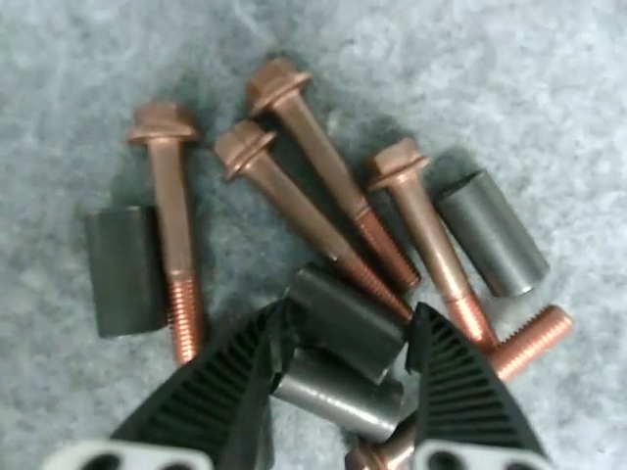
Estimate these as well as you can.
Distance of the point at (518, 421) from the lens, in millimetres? ~83 millimetres
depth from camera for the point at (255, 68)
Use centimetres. ~11.9 centimetres
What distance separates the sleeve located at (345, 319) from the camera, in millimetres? ~115 millimetres
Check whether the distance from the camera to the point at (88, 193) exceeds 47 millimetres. Yes
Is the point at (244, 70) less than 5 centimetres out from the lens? No
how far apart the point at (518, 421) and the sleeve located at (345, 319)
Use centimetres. ~4.6 centimetres
